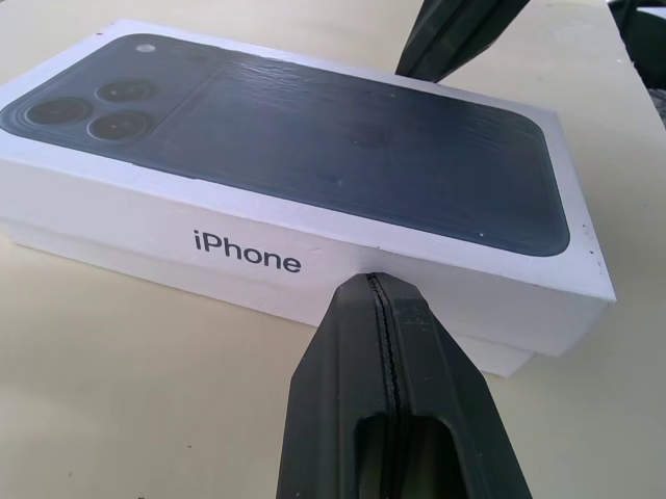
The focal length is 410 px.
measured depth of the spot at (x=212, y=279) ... 0.12 meters
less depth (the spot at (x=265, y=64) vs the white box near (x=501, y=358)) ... the white box near (x=501, y=358)
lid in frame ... YES
